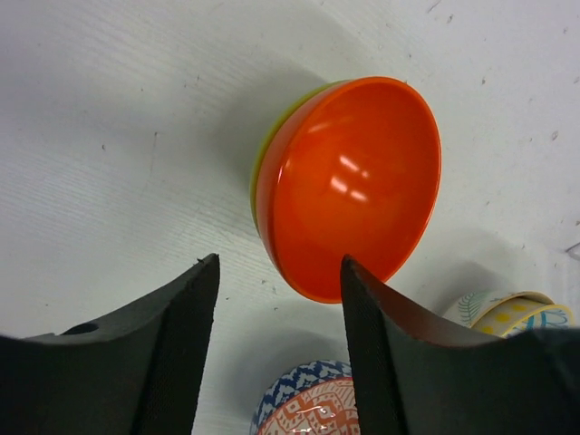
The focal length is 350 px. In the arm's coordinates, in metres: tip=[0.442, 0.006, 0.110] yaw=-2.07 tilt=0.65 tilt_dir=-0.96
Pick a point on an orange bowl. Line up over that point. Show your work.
Orange bowl: pixel (349, 186)
Spot straight below the gripper: (236, 220)
Offset right in the image ≈ 0.066 m
Offset up in the image ≈ 0.025 m
Image right, in the arm's axes = (cos(yaw), sin(yaw)) = (cos(-2.07), sin(-2.07)) = (-0.479, -0.878)
Image up, in the arm's axes = (-sin(yaw), cos(yaw)) = (0.878, -0.479)
Move = offset right · image right + offset up · image up = 0.066 · (-0.479, -0.878) + 0.025 · (0.878, -0.479) = (-0.010, -0.070) m
Goal = tip + move = (0.442, 0.006) + (-0.010, -0.070) = (0.432, -0.064) m
Distance to move = √((-0.010)² + (-0.070)²) = 0.071 m
Lined up already (within 0.02 m)? 0.071 ≥ 0.02, so no
